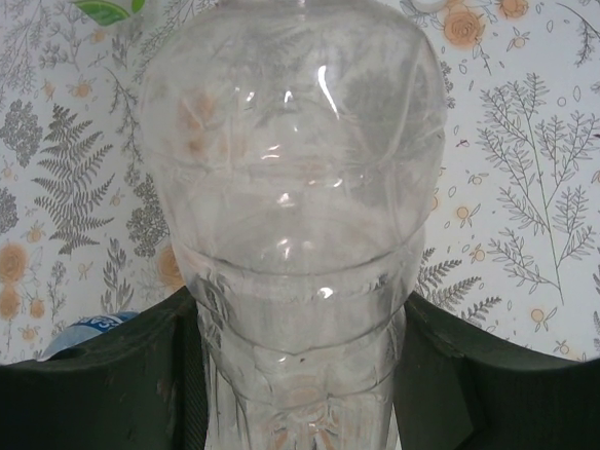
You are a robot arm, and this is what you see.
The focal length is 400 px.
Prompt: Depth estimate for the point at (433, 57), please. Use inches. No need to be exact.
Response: 13in

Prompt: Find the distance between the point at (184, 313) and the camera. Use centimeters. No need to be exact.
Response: 10cm

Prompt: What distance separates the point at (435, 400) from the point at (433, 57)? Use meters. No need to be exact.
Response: 0.30m

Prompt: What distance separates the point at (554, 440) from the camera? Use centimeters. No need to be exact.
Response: 5cm

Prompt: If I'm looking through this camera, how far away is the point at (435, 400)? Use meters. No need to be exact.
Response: 0.08m

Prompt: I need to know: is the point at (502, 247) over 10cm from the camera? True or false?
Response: true

